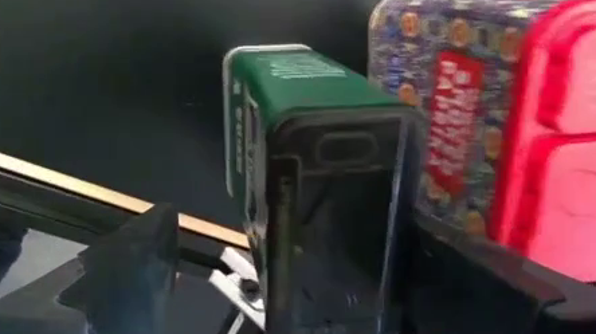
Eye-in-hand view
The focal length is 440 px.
To get to the black cap seen at 325,197, must the red-topped patterned container seen at 560,130 move right or left in the picture? Answer: Left.
Picture-wise, is the red-topped patterned container seen at 560,130 up or down from the black cap seen at 325,197? Answer: Up.
